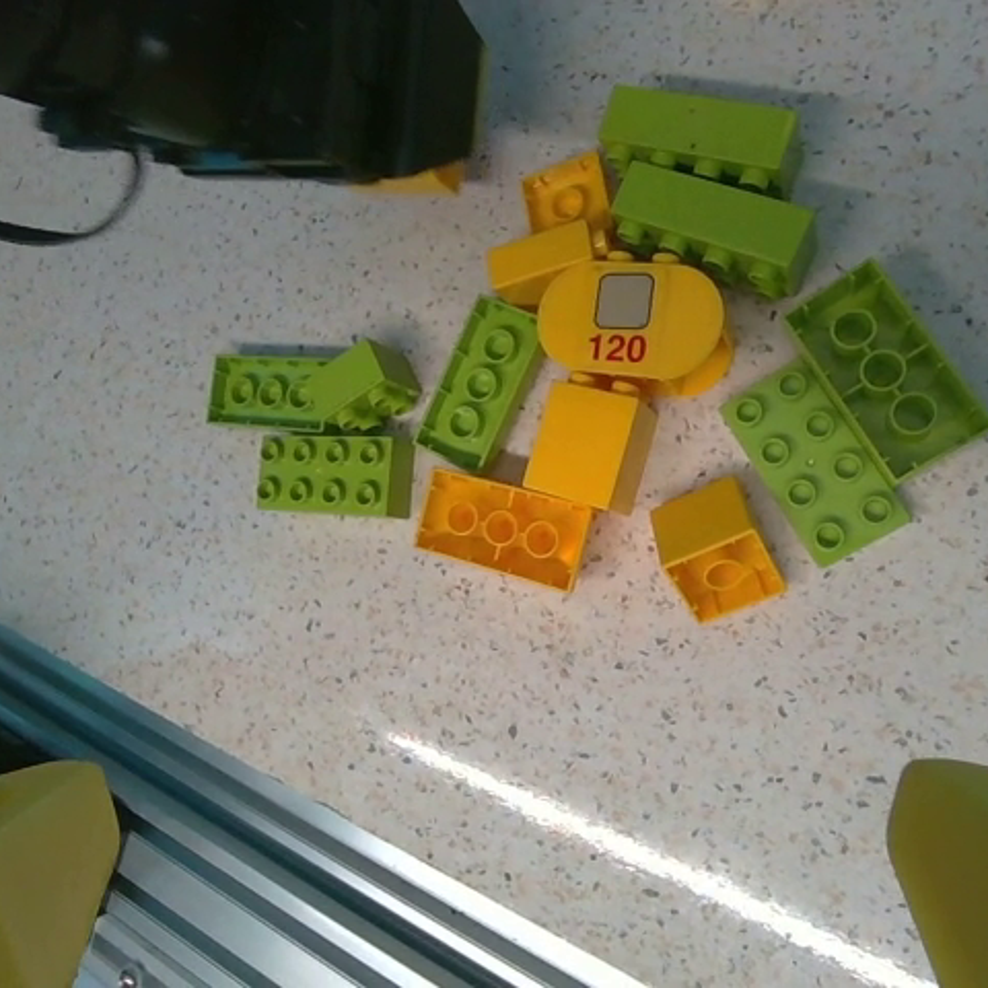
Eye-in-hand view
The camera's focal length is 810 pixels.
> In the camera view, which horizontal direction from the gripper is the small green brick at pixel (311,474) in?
Left.
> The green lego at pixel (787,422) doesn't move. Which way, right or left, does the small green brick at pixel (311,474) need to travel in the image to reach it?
Right.
